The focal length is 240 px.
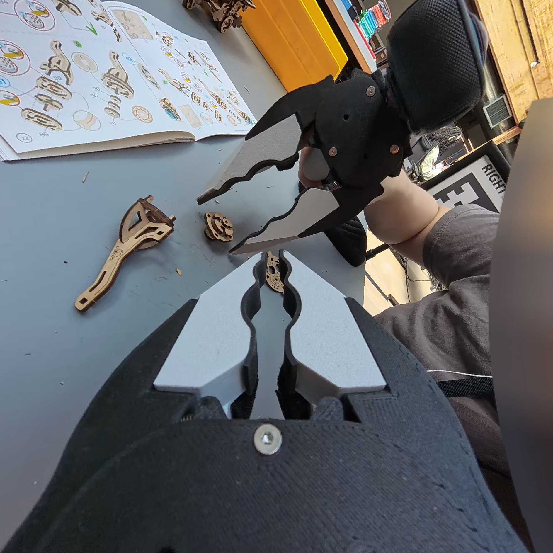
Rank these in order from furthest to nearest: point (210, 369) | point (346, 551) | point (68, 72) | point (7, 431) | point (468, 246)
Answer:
point (468, 246) > point (68, 72) > point (7, 431) > point (210, 369) > point (346, 551)

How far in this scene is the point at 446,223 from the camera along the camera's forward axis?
34.1cm

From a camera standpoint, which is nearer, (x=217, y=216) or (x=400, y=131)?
(x=400, y=131)

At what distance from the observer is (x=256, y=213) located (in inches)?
10.85

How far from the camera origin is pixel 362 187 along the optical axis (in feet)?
0.58

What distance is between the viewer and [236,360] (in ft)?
0.23

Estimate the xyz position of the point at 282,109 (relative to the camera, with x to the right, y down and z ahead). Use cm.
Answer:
(0.4, -12.1, 16.9)

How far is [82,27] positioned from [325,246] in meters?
0.33

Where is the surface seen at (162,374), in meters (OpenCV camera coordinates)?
(-0.033, 0.028, 0.068)

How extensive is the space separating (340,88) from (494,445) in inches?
12.29

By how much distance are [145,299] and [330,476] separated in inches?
5.95

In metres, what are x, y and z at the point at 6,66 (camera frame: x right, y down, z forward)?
(-0.164, -0.128, 0.141)

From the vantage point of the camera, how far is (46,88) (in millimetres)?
151

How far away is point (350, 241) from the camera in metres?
0.40

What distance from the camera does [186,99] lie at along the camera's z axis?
0.808 ft

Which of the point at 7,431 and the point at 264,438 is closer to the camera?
the point at 264,438

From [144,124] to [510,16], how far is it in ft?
25.72

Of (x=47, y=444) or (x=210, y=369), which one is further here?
(x=47, y=444)

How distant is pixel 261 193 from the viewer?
0.30 meters

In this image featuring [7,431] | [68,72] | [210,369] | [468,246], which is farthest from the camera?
[468,246]

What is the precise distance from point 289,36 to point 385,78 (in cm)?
42.7

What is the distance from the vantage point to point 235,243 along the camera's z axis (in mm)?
236

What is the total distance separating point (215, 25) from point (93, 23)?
275 millimetres
